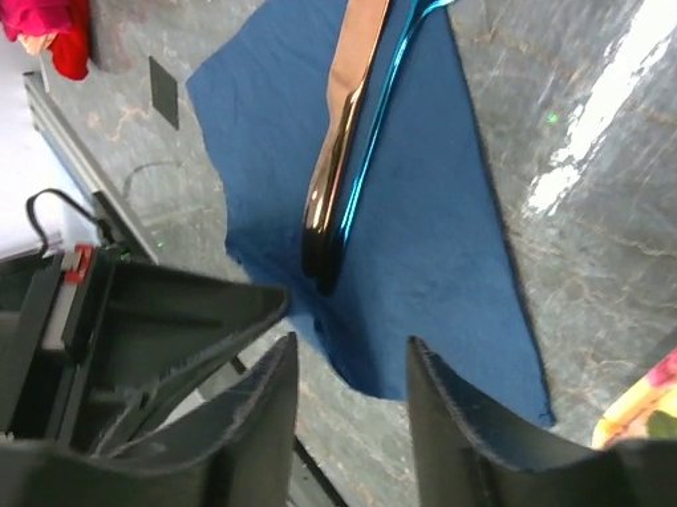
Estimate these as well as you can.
nearest to cam (the surface at column 228, row 73|the surface at column 44, row 417): surface at column 44, row 417
sensor-to-surface at column 416, row 258 distance (millimeters): 221
the surface at column 332, row 27 depth (from camera) (millimeters): 214
farther from viewpoint the surface at column 454, row 235 vs the surface at column 570, row 207: surface at column 454, row 235
measured depth of the surface at column 85, row 323 (millimeters): 212
the surface at column 228, row 73 distance from the surface at column 416, row 258 (millimeters): 151
